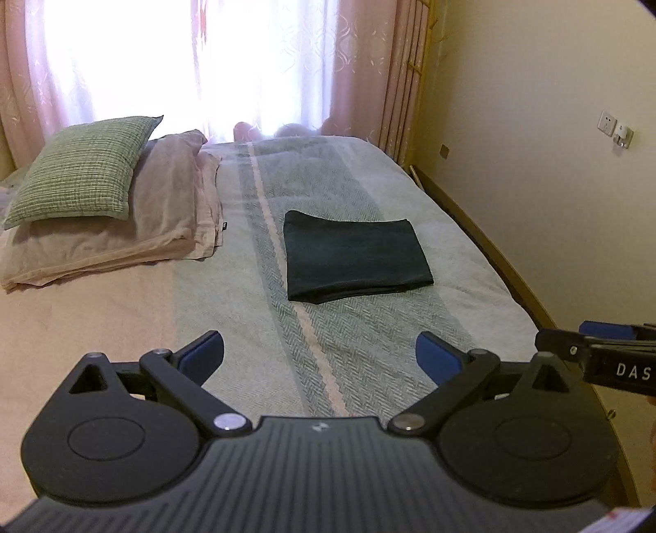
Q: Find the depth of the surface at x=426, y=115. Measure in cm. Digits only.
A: 193.6
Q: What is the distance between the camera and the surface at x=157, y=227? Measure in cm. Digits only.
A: 69.3
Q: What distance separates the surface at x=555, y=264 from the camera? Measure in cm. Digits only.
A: 124.0
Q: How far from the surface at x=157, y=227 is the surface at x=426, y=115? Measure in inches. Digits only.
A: 77.4
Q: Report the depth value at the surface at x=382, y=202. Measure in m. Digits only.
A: 0.934
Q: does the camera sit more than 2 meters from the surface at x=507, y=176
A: No
